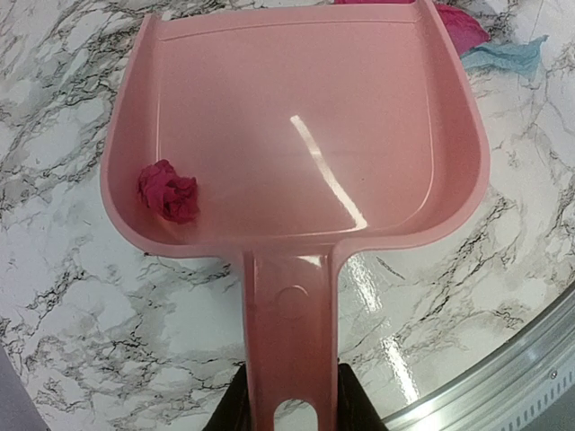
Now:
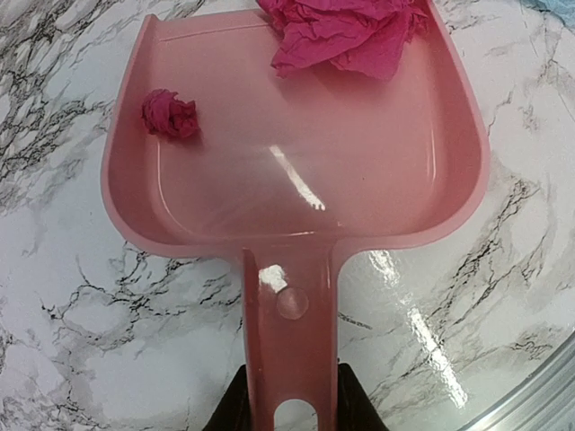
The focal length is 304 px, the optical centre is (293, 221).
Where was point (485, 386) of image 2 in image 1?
[475, 341]
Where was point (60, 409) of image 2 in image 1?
[117, 347]
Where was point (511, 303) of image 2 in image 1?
[494, 279]
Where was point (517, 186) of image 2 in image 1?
[501, 201]
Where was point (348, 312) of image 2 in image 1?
[391, 265]
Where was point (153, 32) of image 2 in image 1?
moved
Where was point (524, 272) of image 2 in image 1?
[502, 258]
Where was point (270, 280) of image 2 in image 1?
moved
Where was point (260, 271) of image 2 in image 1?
moved
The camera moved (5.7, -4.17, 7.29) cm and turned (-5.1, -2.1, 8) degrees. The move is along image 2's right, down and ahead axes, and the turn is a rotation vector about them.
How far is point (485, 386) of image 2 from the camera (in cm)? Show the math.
In image 1: (475, 341)
Lens distortion: too large to triangulate
Depth ≈ 14.4 cm
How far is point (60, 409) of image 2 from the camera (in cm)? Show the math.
In image 1: (117, 347)
Lens distortion: too large to triangulate
Depth ≈ 16.0 cm
